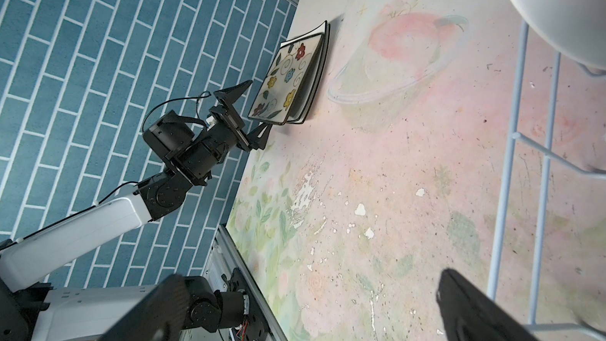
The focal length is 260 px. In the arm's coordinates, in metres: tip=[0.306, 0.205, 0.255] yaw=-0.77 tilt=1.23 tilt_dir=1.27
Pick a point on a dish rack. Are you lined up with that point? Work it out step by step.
Dish rack: pixel (575, 326)
Spot straight below the gripper: (528, 294)
Offset right in the image ≈ 0.024 m
Offset up in the image ≈ -0.022 m
Image right, in the arm's axes = (cos(yaw), sin(yaw)) = (cos(-0.77), sin(-0.77)) = (0.718, -0.696)
Image up, in the arm's axes = (-sin(yaw), cos(yaw)) = (0.696, 0.718)
Move = offset right × image right + offset up × image up = 0.024 × (0.718, -0.696) + (-0.022) × (0.696, 0.718) = (0.002, -0.033) m
New position = tip + move = (0.306, 0.205) + (0.002, -0.033) = (0.308, 0.172) m
Length of the move = √(0.002² + (-0.033)²) = 0.033 m
Lined up (within 0.02 m)? 0.033 ≥ 0.02, so no
